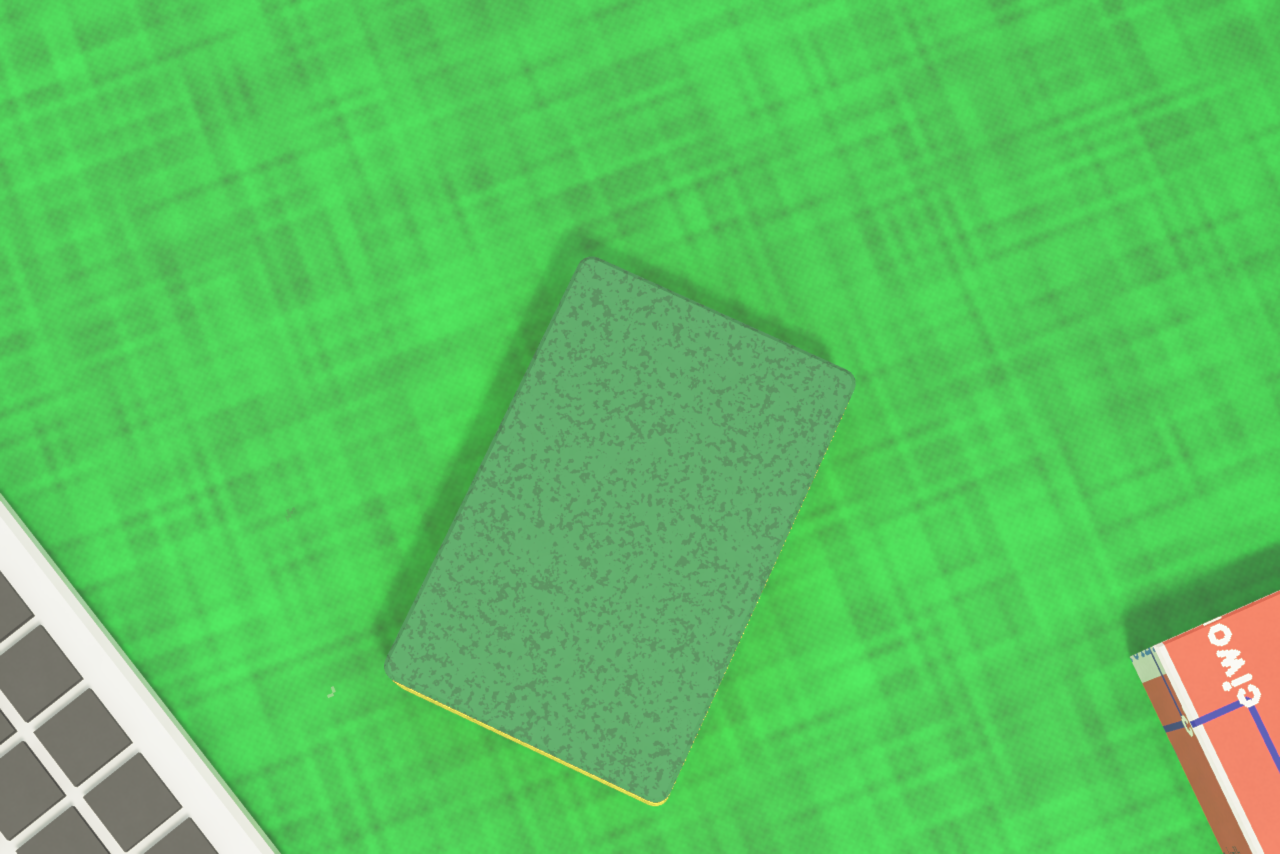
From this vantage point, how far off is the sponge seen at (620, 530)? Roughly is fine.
Roughly 51 cm.

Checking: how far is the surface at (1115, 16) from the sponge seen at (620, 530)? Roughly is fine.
Roughly 19 cm.

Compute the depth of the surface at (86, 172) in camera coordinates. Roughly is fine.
Roughly 55 cm.

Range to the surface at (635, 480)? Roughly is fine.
Roughly 51 cm.

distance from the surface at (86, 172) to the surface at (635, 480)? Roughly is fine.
Roughly 16 cm.

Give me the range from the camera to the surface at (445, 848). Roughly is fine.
Roughly 52 cm.

